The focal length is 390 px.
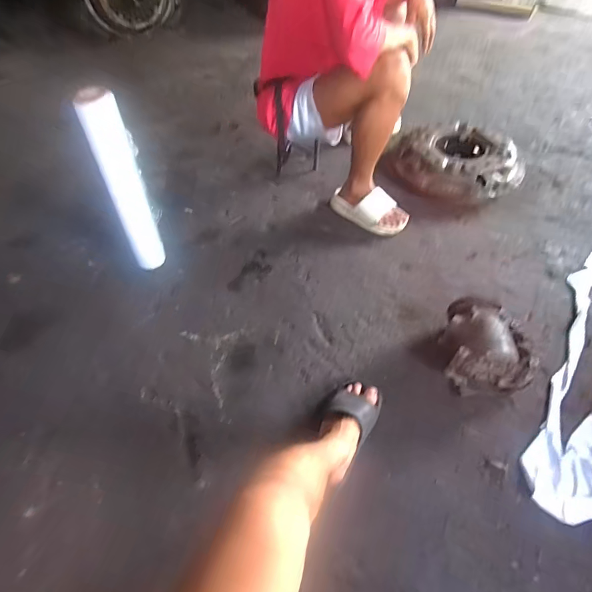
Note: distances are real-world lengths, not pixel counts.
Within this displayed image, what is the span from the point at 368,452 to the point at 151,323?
644 mm

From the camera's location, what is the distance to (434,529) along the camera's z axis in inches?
30.68

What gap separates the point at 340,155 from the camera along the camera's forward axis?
58.34 inches

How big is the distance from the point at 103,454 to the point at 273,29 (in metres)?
1.199

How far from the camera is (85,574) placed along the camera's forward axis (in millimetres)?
709

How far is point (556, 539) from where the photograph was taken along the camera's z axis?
2.526ft

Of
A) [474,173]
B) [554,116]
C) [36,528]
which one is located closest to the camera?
[36,528]

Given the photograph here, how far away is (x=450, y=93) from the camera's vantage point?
2003 mm

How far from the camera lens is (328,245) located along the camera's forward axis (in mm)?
1244

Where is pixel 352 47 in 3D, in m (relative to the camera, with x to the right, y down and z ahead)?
(0.129, -0.588, 0.903)

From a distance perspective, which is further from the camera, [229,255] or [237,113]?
[237,113]

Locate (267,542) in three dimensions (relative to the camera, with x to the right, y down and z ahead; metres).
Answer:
(-0.029, 0.241, 0.383)

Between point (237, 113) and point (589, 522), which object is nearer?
point (589, 522)

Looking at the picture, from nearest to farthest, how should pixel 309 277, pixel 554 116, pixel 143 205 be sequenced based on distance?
pixel 143 205 → pixel 309 277 → pixel 554 116

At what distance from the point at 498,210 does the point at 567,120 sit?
814mm

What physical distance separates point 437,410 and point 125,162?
0.944 meters

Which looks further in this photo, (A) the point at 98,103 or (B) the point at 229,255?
(B) the point at 229,255

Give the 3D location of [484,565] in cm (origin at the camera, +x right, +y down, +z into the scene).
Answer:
(34.3, 49.3, 74.7)

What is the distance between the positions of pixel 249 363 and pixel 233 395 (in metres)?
0.094

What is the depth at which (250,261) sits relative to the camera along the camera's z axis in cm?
120.9

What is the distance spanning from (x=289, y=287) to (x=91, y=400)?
0.595m

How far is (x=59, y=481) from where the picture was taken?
79.9 centimetres

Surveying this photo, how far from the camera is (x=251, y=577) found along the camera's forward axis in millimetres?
372
